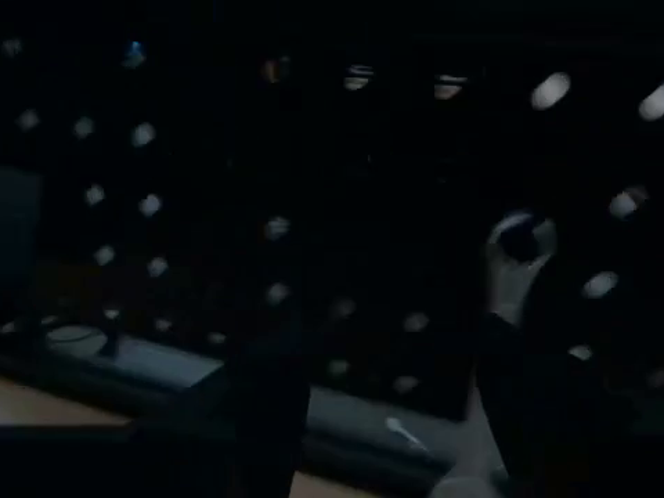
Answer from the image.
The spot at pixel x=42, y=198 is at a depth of 224 millimetres.
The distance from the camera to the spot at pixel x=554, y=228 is 159 millimetres.
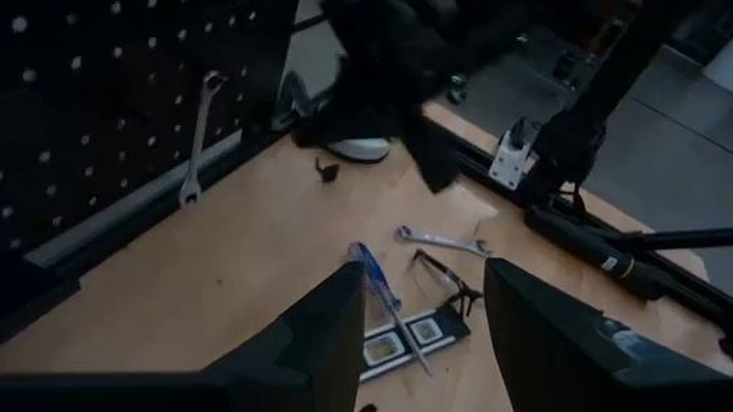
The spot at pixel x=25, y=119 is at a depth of 293 millimetres.
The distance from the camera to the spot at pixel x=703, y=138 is 4143 millimetres.
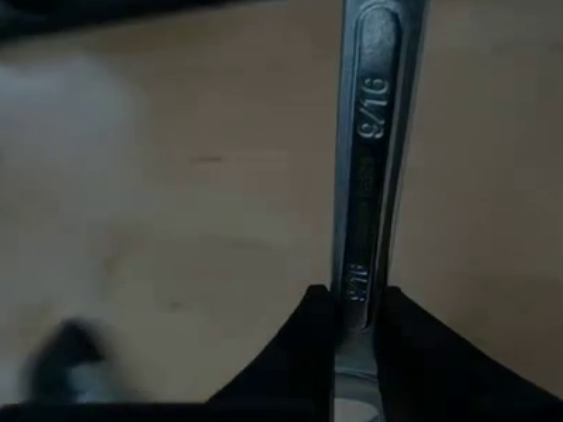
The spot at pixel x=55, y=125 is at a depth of 302 millimetres.
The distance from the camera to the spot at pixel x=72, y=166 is 280 millimetres.
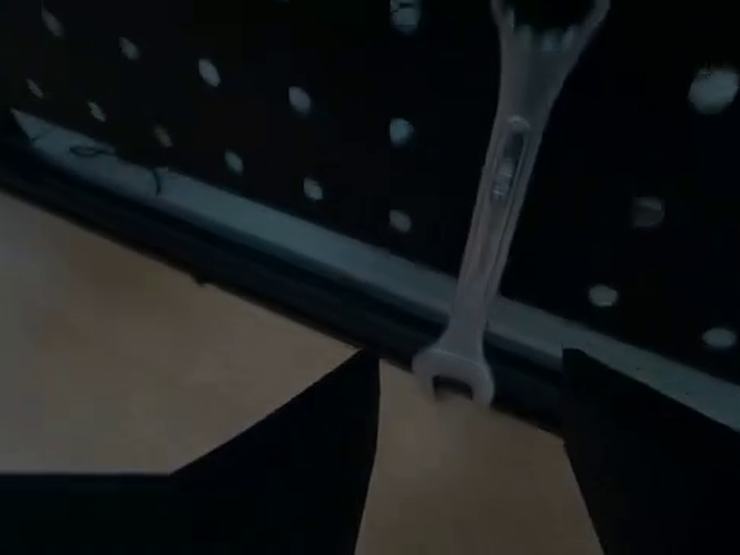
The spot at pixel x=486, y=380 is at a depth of 159 millimetres.
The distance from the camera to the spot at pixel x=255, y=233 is 210 millimetres.
